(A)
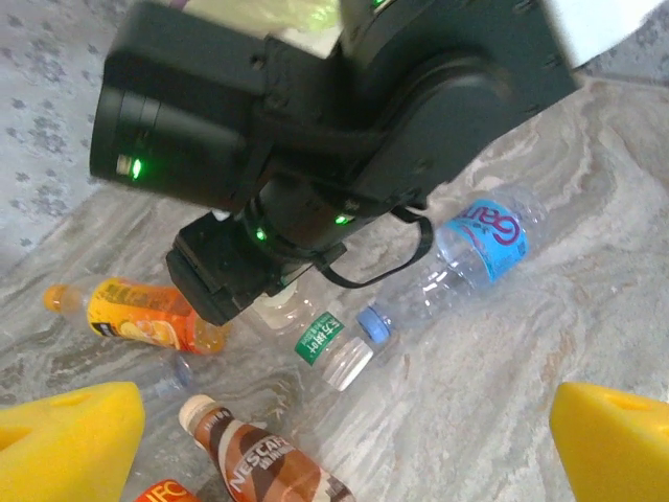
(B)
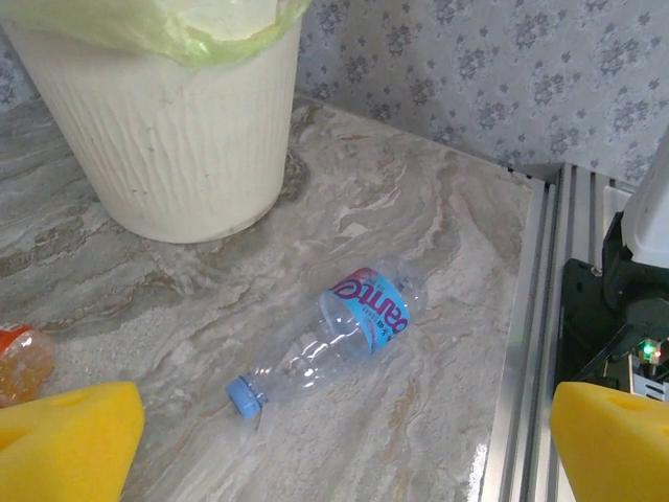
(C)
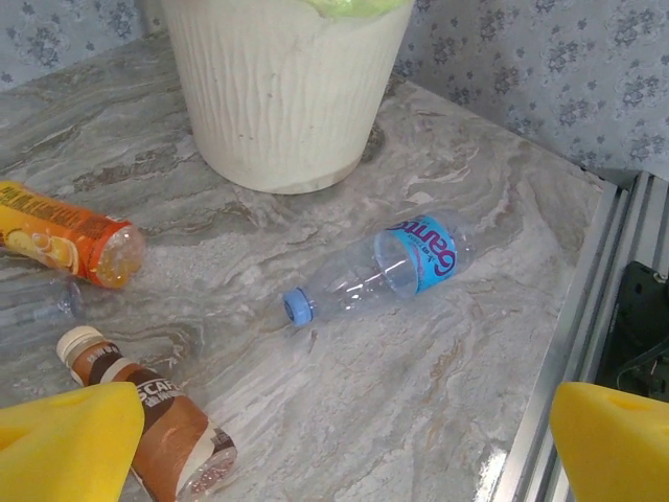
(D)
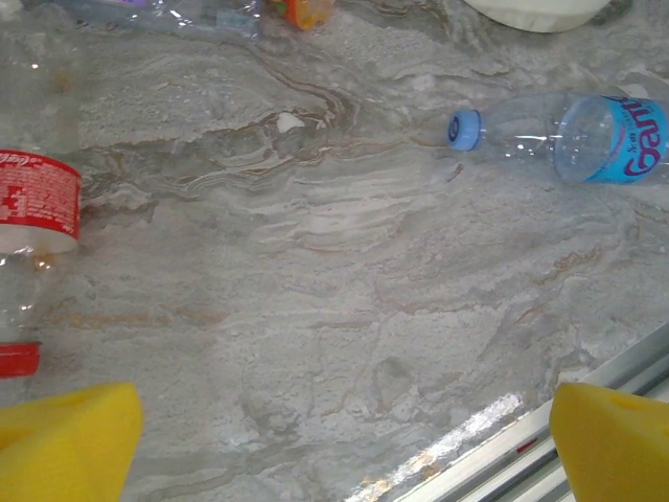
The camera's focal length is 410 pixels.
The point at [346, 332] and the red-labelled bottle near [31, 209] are 8.3 inches apart.
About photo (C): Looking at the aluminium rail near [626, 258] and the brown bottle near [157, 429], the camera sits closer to the brown bottle.
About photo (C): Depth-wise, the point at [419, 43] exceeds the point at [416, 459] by 14.7 inches.
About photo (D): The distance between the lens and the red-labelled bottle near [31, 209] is 9.1 inches.
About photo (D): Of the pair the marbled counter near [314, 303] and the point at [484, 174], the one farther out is the point at [484, 174].
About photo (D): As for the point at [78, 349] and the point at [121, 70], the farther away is the point at [121, 70].
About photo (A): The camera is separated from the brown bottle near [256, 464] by 11.5 inches.
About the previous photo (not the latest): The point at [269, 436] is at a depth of 12.9 inches.
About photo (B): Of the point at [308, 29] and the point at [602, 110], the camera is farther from the point at [308, 29].
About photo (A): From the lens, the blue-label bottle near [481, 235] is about 13.9 inches away.
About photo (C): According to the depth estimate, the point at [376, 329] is 15.7 inches from the camera.
